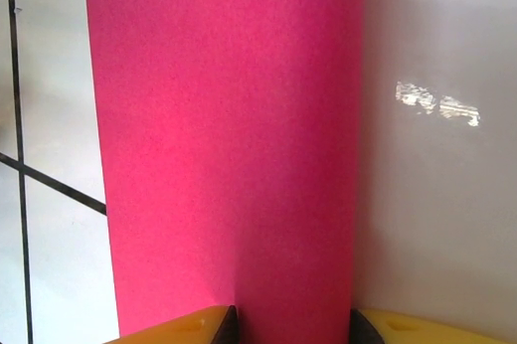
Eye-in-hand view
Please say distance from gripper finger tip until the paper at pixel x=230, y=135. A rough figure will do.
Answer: 2 inches
